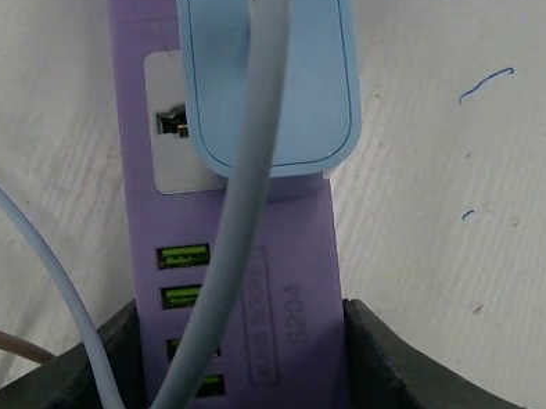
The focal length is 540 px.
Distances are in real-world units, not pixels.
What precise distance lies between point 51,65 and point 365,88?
93mm

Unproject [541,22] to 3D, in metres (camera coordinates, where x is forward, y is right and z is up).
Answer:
(0.185, 0.093, 0.063)

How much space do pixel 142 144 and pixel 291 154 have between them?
54 millimetres

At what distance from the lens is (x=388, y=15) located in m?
0.174

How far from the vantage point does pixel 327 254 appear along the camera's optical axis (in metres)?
0.126

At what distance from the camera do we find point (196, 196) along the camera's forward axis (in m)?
0.126

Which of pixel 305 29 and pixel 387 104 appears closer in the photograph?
pixel 305 29

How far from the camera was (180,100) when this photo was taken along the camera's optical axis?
5.00 inches

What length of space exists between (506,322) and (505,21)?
102 millimetres

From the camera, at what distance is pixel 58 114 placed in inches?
6.02

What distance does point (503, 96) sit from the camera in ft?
0.593

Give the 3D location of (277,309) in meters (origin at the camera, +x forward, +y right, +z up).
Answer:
(0.125, 0.001, -0.024)

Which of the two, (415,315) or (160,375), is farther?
(415,315)

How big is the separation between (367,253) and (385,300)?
0.016 meters

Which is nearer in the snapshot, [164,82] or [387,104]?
[164,82]

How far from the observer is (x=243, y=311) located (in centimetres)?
12.5

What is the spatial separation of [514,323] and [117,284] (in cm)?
12.9

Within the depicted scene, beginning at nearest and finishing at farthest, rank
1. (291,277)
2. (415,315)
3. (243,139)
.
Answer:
(243,139)
(291,277)
(415,315)

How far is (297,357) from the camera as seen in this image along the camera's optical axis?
0.409 ft

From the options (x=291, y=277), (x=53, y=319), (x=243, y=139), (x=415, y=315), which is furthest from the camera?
(x=415, y=315)

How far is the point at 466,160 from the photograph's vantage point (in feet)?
0.581

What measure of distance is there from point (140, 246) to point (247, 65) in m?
0.058

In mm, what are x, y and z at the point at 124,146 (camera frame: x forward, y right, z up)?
(127, -35, 14)
